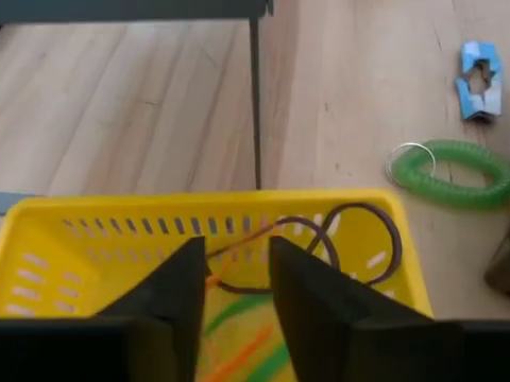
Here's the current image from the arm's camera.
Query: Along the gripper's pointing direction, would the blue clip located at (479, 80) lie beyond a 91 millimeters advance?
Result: yes
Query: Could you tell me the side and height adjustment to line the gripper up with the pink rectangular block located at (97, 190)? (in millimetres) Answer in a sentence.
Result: I don't see a pink rectangular block.
